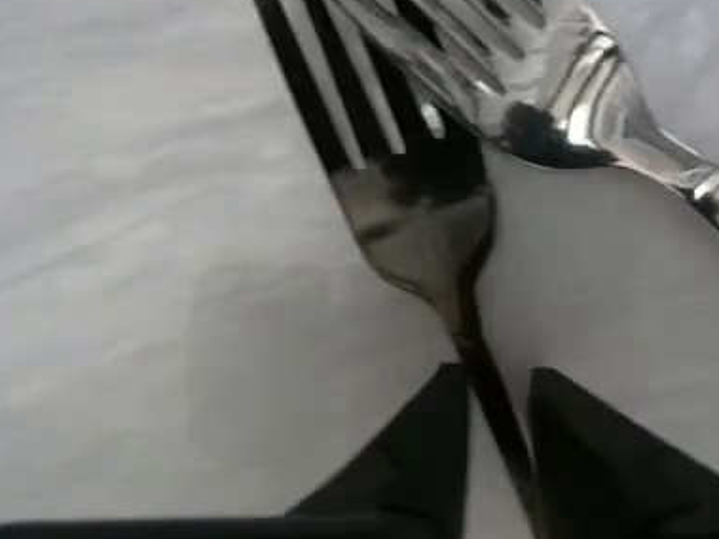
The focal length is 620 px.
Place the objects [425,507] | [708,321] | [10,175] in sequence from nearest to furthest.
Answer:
1. [425,507]
2. [708,321]
3. [10,175]

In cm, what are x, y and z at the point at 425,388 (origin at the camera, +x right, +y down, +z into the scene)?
(1.0, 1.8, 9.4)

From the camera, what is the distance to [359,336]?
3.92 inches

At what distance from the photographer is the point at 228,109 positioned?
0.10 meters

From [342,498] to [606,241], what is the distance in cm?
5.4

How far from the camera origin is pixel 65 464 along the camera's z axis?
4.79 inches

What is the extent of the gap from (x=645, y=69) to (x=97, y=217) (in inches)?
3.46

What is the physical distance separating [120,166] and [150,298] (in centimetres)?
2.2

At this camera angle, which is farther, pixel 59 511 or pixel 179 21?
pixel 59 511

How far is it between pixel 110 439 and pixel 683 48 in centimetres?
11.5

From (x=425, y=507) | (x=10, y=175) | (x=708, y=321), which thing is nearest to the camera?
(x=425, y=507)

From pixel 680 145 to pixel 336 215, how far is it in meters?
0.05

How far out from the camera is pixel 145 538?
37 millimetres

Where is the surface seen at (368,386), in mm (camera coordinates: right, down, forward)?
(2, 19, 101)

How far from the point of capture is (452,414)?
85 millimetres

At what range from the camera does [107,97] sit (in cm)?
10.1

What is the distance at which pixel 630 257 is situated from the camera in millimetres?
88

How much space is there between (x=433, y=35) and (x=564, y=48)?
0.02 m

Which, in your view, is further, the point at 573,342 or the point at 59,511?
the point at 59,511

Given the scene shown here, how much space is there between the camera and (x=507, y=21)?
95mm

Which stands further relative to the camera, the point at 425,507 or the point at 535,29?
the point at 535,29

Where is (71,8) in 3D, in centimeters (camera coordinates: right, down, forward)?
(-4.5, -4.1, 10.4)

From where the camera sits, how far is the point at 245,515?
115mm
